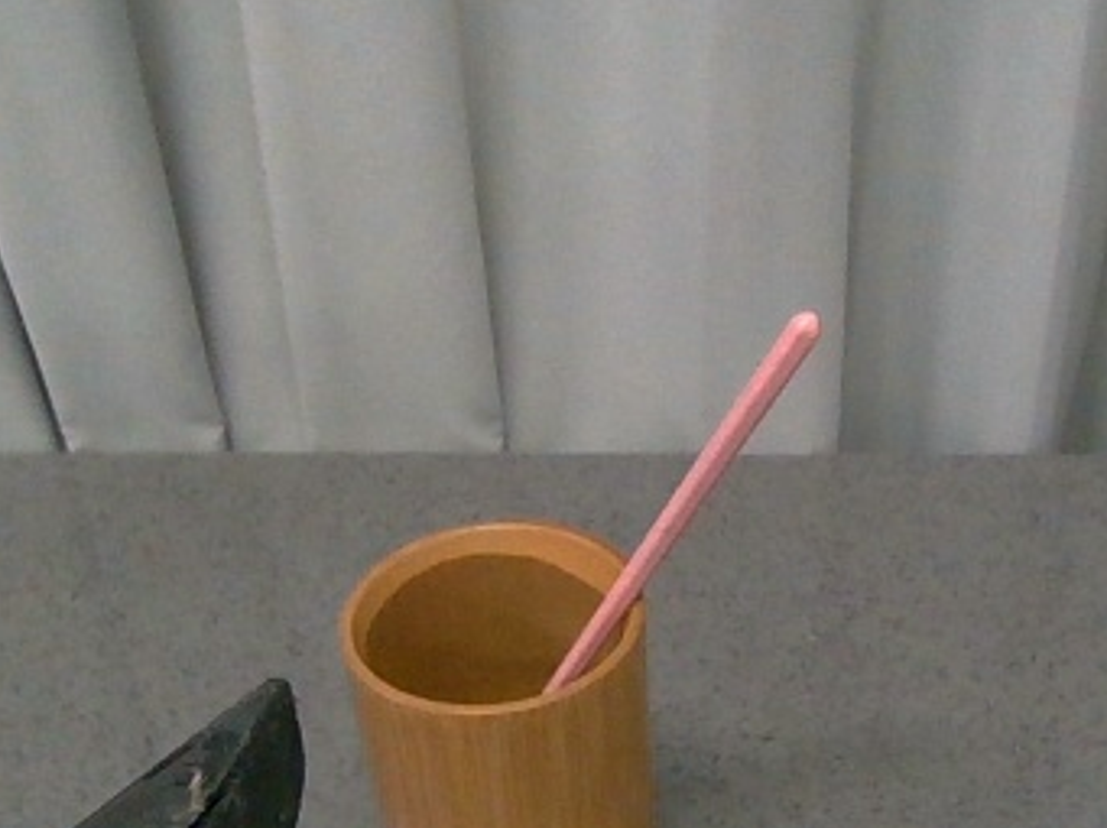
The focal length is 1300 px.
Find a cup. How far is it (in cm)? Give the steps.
Location: (514, 790)
Opposite edges: (374, 782), (650, 769)
Span in pixels = √((650 - 374)² + (782 - 769)²) = 276 px
Physical span ≈ 7.5 cm
Distance = focal length × physical span / span in pixels = 1300 × 7.5 / 276 = 35.3 cm
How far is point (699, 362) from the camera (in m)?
0.628
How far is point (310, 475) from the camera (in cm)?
63.0
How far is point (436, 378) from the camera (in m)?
0.630
